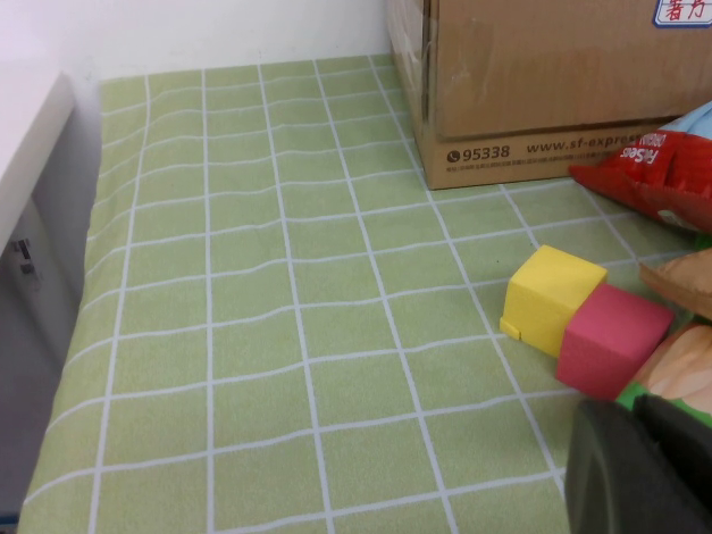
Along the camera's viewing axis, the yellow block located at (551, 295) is 327 mm out.
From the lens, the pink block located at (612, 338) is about 304 mm away.
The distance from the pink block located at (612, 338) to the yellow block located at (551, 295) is 35 mm.
